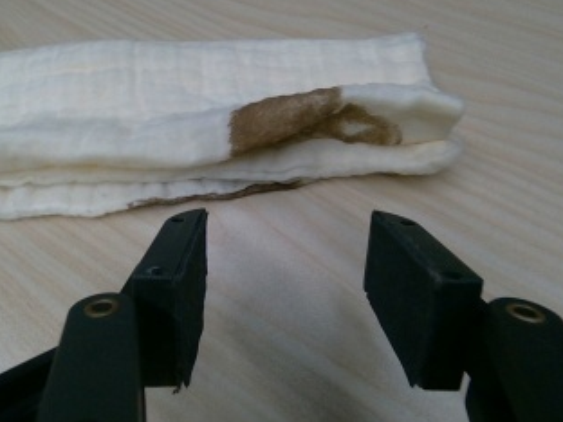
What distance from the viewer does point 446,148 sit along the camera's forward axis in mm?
149

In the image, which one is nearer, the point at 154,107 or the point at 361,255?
the point at 361,255

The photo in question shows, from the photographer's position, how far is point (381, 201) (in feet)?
0.469

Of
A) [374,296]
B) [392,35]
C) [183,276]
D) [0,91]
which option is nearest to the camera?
[183,276]

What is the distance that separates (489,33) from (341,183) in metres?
0.121

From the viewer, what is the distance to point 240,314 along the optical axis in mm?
119

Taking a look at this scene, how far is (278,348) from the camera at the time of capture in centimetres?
11.4

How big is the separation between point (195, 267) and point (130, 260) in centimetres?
5.6

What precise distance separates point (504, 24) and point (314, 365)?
19.1 centimetres

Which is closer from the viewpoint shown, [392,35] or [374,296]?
[374,296]

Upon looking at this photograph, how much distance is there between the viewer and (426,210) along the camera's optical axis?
0.465ft

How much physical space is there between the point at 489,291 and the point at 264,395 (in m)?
0.076

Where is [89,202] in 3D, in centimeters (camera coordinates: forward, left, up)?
(13.7, 7.0, 0.3)

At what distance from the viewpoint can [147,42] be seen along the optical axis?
0.185 meters

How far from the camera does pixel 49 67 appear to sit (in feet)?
0.546

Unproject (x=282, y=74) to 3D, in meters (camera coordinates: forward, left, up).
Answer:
(0.177, 0.000, 0.061)

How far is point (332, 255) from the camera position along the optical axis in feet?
0.429
